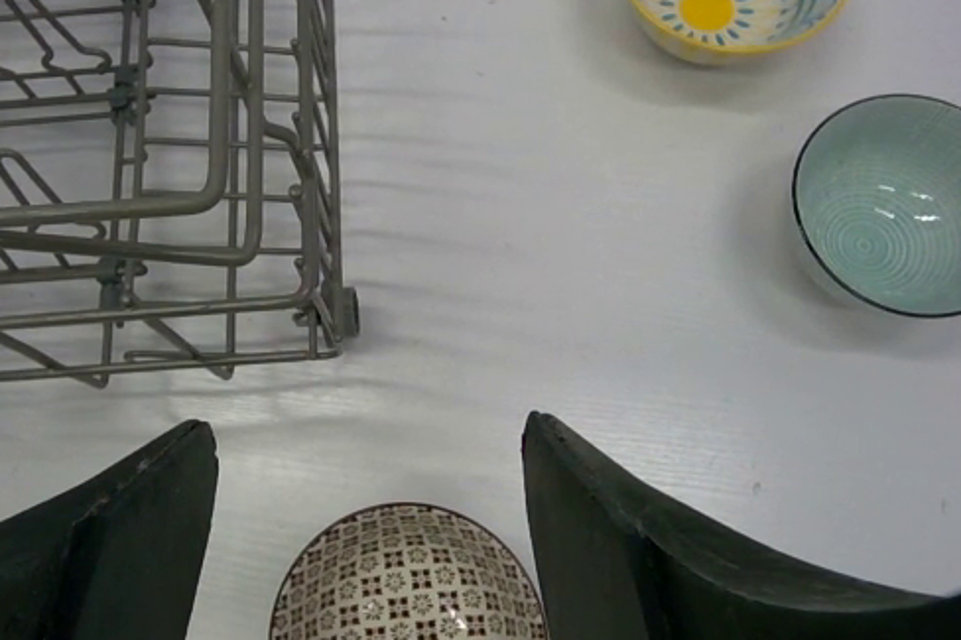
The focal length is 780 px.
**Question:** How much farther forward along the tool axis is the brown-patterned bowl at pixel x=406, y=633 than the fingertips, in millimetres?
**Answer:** 47

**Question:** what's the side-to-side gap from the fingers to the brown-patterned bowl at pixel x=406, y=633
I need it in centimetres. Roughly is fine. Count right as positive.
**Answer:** +1

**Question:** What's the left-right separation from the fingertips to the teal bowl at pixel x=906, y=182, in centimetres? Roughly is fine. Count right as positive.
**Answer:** +27

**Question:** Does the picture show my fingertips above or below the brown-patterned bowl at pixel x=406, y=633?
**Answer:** above

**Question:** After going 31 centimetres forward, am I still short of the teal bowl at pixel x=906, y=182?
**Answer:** no

